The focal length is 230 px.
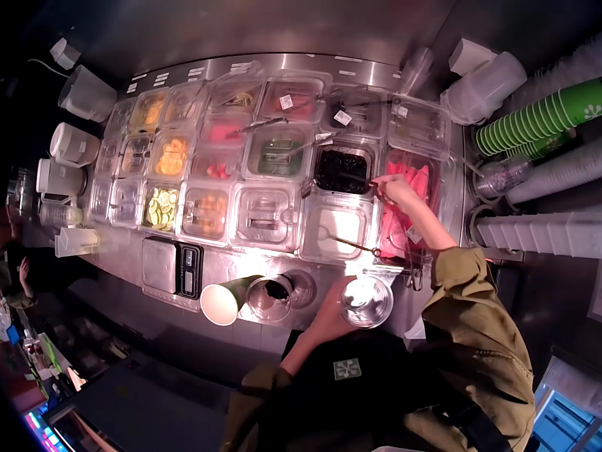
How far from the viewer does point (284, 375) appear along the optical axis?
1.198ft

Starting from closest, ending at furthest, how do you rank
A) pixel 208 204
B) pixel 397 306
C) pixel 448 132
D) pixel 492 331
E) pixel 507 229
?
1. pixel 492 331
2. pixel 507 229
3. pixel 448 132
4. pixel 397 306
5. pixel 208 204

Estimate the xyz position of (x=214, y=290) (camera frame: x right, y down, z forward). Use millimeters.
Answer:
(-175, 128, 432)

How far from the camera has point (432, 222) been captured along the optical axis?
374 millimetres

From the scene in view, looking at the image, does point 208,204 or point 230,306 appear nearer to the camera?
point 230,306

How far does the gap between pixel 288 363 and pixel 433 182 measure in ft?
1.83

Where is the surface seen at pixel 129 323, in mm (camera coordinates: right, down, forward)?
(-1457, 790, 1413)

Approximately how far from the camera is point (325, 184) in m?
0.60

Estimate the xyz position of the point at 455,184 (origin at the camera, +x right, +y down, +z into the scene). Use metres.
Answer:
(0.413, -0.114, 0.521)

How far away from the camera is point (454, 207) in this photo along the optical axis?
0.52m

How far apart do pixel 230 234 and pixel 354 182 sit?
0.35 metres

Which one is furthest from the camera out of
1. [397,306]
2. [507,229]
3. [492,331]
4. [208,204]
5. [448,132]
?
[208,204]

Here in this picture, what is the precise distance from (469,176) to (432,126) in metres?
0.18

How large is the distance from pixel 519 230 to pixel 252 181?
0.65 meters

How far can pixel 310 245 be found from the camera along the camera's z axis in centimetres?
61.3

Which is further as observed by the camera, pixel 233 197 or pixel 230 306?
pixel 233 197

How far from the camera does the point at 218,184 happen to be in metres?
0.59

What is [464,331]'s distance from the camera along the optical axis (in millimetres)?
244

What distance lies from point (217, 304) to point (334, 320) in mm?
234

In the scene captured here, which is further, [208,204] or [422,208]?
[208,204]

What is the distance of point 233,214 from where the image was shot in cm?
56.4

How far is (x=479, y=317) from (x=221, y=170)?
0.71 metres

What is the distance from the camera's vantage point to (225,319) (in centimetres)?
43.3
